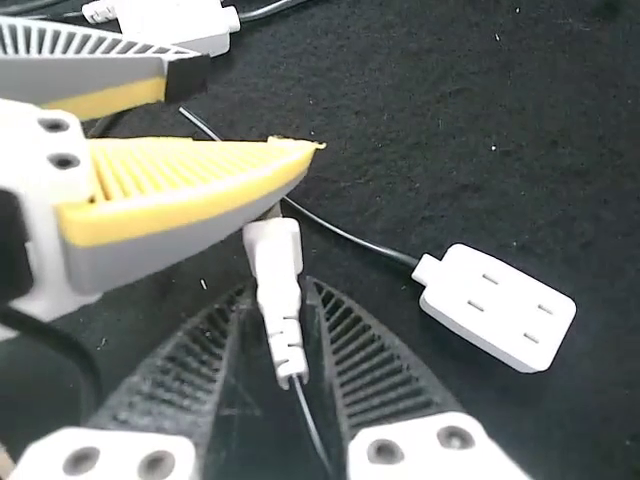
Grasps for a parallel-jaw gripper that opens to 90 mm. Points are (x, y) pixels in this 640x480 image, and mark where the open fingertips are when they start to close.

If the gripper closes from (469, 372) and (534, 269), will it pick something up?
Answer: Yes

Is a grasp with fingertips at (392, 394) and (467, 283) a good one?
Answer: No

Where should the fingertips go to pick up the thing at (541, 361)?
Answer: [[445, 361], [509, 251]]

